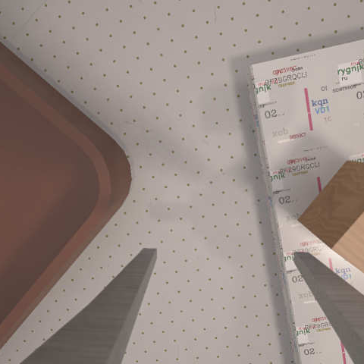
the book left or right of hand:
right
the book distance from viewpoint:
172 mm
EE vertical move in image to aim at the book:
up
